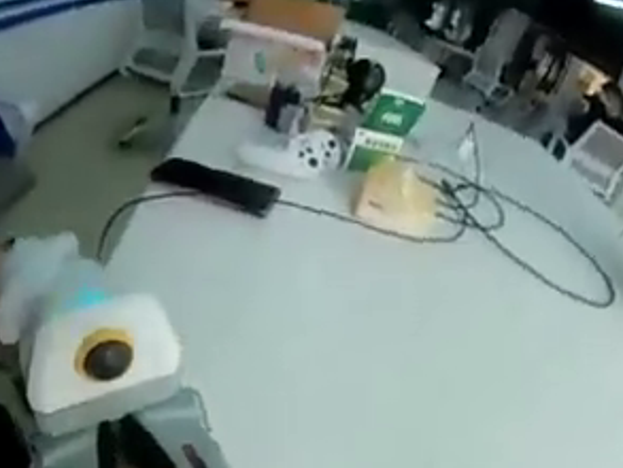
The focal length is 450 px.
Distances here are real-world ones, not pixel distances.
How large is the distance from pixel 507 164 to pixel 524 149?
1.278ft

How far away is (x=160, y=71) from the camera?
228.4 cm

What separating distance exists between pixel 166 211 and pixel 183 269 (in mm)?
110

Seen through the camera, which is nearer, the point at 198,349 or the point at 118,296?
the point at 118,296

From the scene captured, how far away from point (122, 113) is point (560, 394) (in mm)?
3088

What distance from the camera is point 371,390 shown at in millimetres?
358

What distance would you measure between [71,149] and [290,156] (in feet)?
7.006

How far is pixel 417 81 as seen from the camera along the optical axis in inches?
101.78

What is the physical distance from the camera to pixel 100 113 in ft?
9.126

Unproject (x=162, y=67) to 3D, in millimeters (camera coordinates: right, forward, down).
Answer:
(-826, 2306, -951)

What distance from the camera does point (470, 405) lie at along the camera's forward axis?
1.223ft

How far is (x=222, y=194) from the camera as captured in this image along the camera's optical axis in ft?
1.812

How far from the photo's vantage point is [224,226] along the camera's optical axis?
512mm

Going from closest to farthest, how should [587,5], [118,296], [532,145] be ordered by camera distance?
1. [118,296]
2. [532,145]
3. [587,5]

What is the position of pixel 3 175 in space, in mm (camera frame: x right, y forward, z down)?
(-1020, 1241, -237)

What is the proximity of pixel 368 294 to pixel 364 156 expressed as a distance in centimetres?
32.9

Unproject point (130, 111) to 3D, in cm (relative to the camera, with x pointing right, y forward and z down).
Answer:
(-125.8, 291.3, -88.9)

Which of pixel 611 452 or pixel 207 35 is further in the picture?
pixel 207 35

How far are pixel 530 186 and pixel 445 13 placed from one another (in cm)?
444.1

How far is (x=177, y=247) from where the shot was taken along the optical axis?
452 millimetres

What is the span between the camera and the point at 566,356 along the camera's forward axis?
48.5 cm

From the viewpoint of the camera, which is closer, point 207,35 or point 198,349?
point 198,349

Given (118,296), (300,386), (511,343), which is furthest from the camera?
(511,343)
